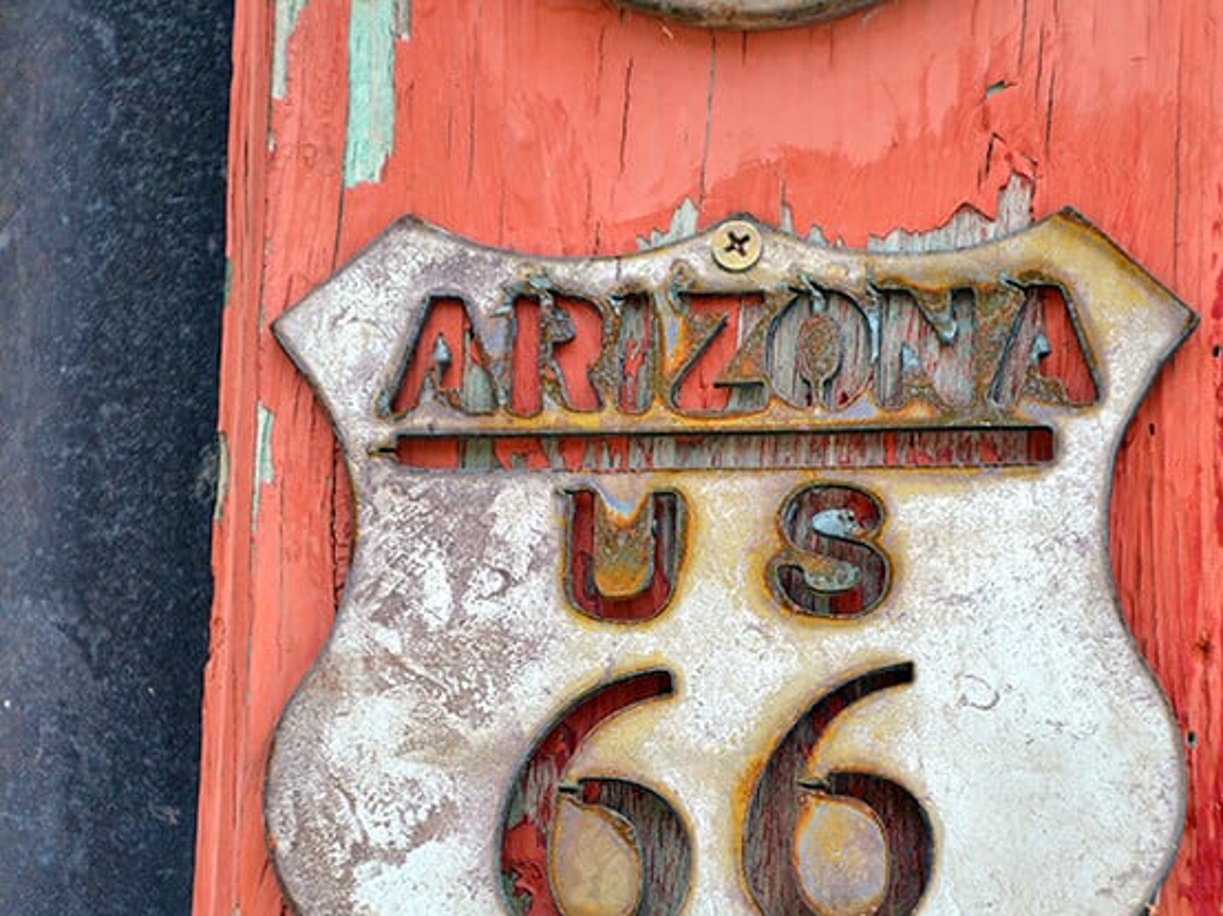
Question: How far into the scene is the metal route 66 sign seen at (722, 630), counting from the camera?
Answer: Depth: 46.0 cm.

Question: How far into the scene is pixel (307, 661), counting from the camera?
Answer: Depth: 47.7 cm.

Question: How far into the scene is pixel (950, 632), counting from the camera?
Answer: Depth: 45.4 cm.

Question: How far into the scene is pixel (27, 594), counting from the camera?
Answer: Depth: 54.6 cm.

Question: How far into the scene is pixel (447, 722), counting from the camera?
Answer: Depth: 46.3 cm.

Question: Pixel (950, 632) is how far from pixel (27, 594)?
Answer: Best guess: 21.2 cm.

